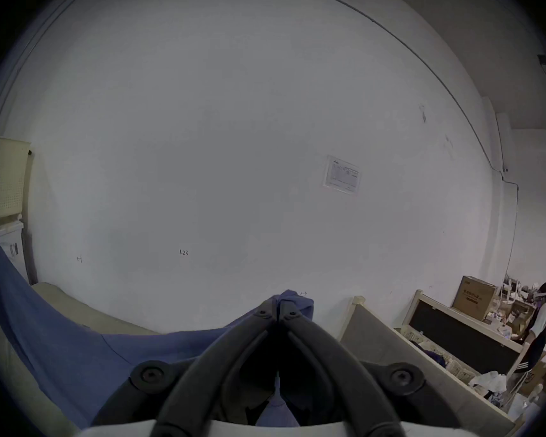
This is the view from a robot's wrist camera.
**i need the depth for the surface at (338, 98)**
78.5 centimeters

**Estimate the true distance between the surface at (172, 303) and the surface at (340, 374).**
91.3 centimeters

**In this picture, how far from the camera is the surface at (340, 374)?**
4.4 centimeters

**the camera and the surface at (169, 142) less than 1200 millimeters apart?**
yes

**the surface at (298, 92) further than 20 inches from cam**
yes

